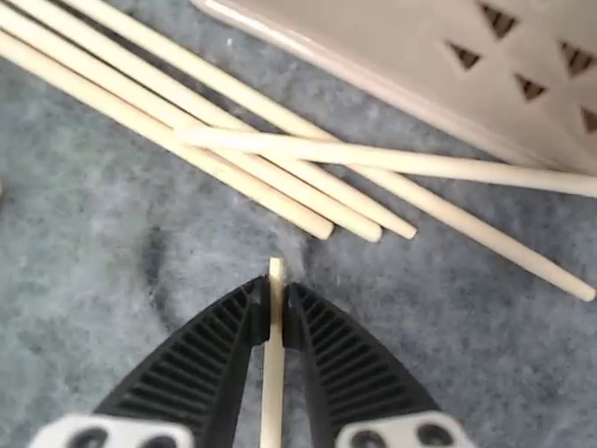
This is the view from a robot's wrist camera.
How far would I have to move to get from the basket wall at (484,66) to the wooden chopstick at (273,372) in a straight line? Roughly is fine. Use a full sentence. The straight-line distance between the basket wall at (484,66) and the wooden chopstick at (273,372) is 9 cm.
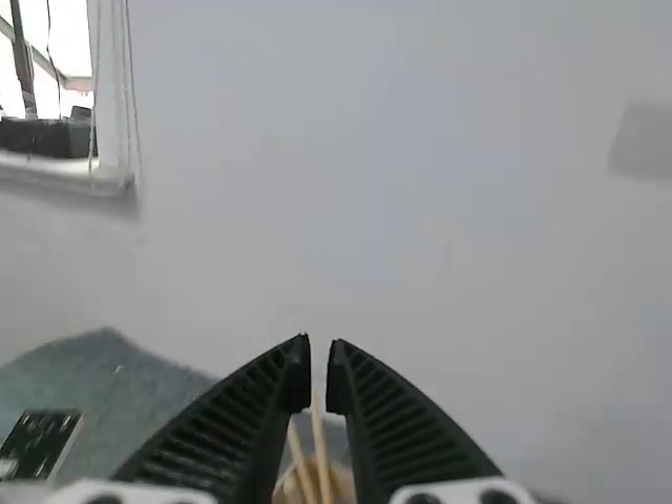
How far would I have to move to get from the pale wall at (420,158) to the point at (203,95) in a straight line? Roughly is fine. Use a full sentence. The straight-line distance between the pale wall at (420,158) and the point at (203,95) is 25 cm.
